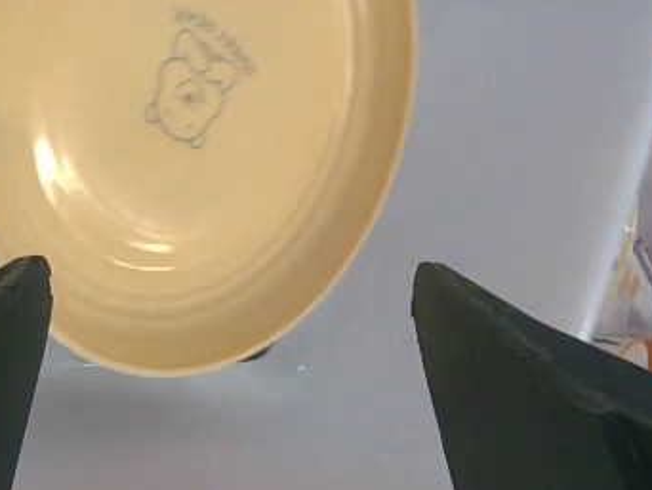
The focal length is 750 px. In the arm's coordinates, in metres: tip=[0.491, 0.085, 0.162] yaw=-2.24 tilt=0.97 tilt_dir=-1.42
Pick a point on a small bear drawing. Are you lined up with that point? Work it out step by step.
Small bear drawing: pixel (195, 79)
Spot straight below the gripper: (4, 197)
Error right in the image ≈ 0.081 m
Error up in the image ≈ 0.028 m
Image right, in the arm's axes = (cos(yaw), sin(yaw)) = (cos(-2.24), sin(-2.24)) = (-0.620, -0.784)
Image up, in the arm's axes = (-sin(yaw), cos(yaw)) = (0.784, -0.620)
Move = error right × image right + error up × image up = 0.081 × (-0.620, -0.784) + 0.028 × (0.784, -0.620) = (-0.028, -0.081) m
New position = tip + move = (0.491, 0.085) + (-0.028, -0.081) = (0.463, 0.004) m
Length of the move = √((-0.028)² + (-0.081)²) = 0.086 m
Lined up (within 0.02 m)? 0.086 ≥ 0.02, so no
